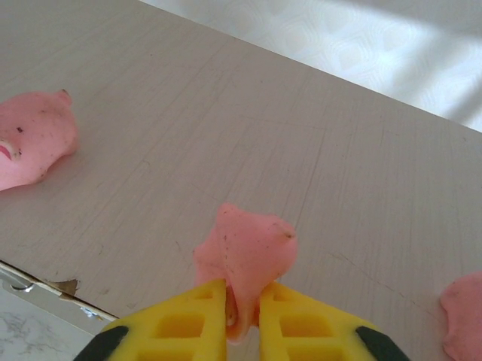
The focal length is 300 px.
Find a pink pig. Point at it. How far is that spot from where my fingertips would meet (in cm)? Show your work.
Where the fingertips would meet: at (242, 297), depth ≈ 9.3 cm
Pink pig: at (39, 131), depth ≈ 11.5 cm
Forward = object depth − fingertip depth = 11.5 − 9.3 = 2.2 cm
Right of the fingertips ≈ -7.9 cm
Down from the fingertips ≈ -5.6 cm
Straight-line distance = √(forward² + right² + down²) = √(2.2² + (-7.9)² + (-5.6)²) = 9.9 cm
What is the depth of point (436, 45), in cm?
30.1
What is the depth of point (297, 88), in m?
0.198
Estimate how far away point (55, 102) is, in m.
0.123
